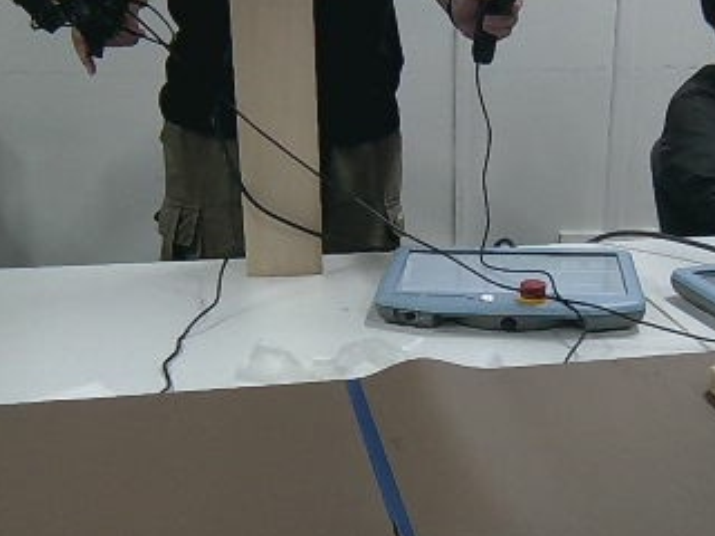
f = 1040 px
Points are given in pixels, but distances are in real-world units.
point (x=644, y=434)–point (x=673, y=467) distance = 5 centimetres
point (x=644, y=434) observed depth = 62 centimetres
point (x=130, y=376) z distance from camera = 102 centimetres
